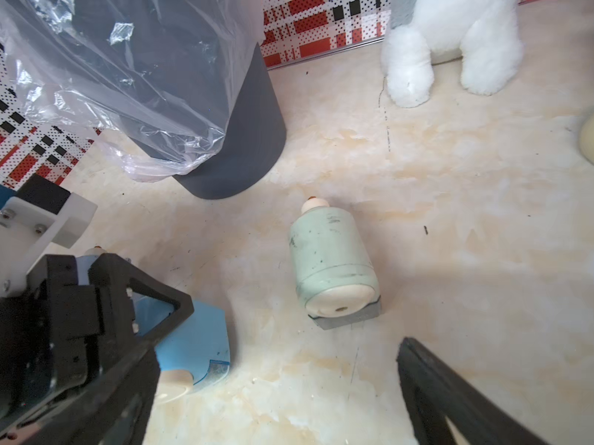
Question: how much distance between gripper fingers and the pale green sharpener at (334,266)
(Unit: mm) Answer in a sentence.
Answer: The pale green sharpener at (334,266) is 79 mm away.

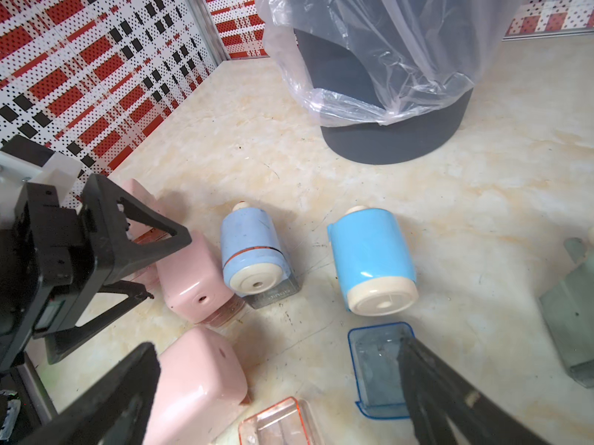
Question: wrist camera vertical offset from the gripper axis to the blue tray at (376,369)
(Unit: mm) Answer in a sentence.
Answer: Moving 114 mm down aligns it.

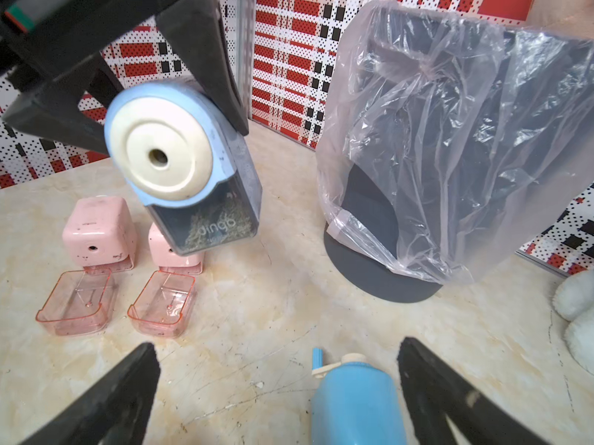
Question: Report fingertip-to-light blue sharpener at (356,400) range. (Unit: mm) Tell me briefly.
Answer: Looks like 129 mm.

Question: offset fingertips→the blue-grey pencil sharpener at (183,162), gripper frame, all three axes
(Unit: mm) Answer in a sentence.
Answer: Move 44 mm left, 58 mm up and 53 mm forward.

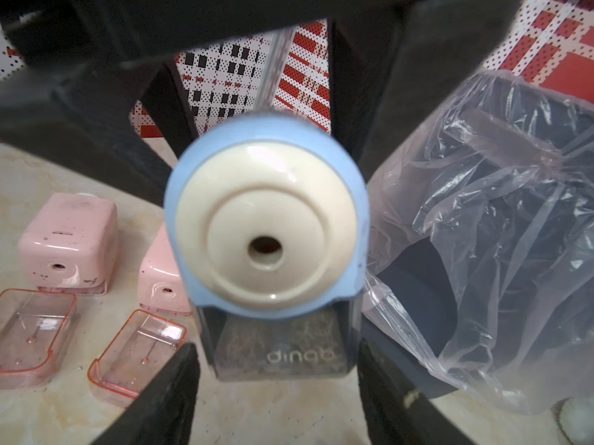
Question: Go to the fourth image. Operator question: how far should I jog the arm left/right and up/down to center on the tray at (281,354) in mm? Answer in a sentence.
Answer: Correction is 2 mm right and 12 mm up.

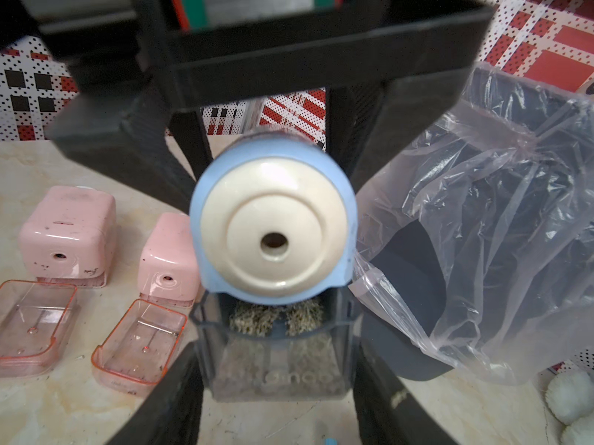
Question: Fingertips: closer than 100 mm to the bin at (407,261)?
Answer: no

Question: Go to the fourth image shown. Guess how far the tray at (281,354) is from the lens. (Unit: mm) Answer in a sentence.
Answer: That's 84 mm.

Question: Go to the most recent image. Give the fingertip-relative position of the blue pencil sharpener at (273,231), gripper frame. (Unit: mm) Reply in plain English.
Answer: To get to the blue pencil sharpener at (273,231): 1 mm left, 51 mm up and 3 mm forward.

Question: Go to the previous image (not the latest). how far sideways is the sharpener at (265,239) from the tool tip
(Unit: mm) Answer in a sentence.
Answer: It's 3 mm left.

